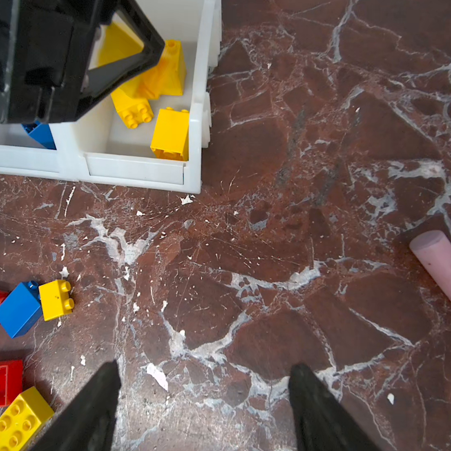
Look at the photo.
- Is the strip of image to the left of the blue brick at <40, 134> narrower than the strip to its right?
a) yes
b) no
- a) yes
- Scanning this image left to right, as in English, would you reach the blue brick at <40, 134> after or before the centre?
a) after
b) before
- b) before
